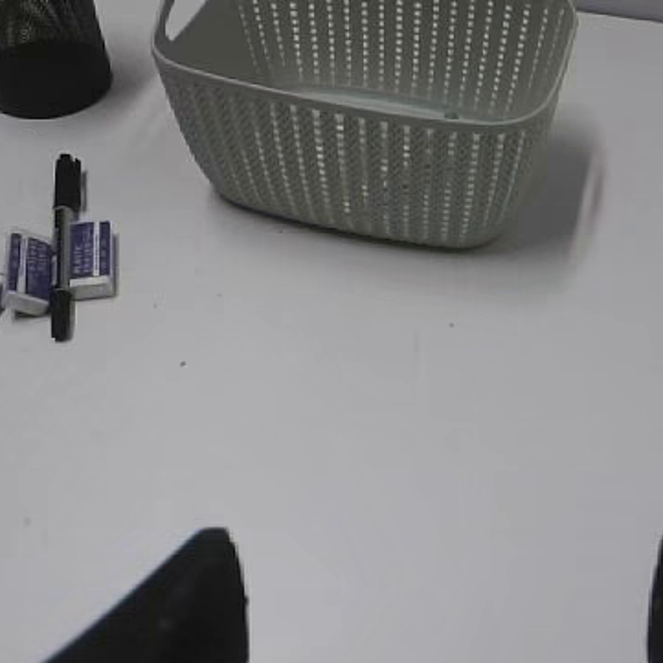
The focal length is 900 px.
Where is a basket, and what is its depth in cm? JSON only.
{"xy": [368, 112], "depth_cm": 41.6}
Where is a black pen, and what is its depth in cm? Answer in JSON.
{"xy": [59, 241], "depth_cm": 47.2}
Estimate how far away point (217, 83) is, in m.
0.427
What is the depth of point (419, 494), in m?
0.391
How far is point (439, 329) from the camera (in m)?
0.454
